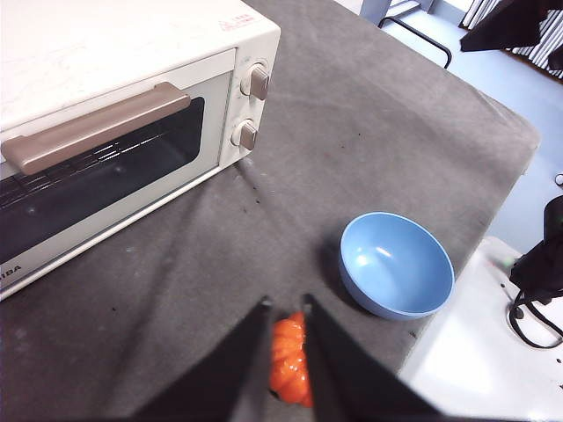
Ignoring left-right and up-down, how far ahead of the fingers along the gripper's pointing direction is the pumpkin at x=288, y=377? 17.8 centimetres ahead.
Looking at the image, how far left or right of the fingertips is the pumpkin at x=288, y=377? It comes to 0.1 centimetres to the left.
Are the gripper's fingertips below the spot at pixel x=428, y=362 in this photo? Nope.
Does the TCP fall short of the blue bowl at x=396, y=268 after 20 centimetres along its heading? Yep.
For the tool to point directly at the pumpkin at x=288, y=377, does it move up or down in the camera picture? It has to go down to point at the pumpkin at x=288, y=377.
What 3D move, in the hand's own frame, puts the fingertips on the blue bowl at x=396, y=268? The fingertips will meet the blue bowl at x=396, y=268 after a gripper-frame move of 13.7 centimetres to the right, 17.6 centimetres down and 34.8 centimetres forward.
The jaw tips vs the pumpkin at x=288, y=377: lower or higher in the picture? The jaw tips are higher in the picture.
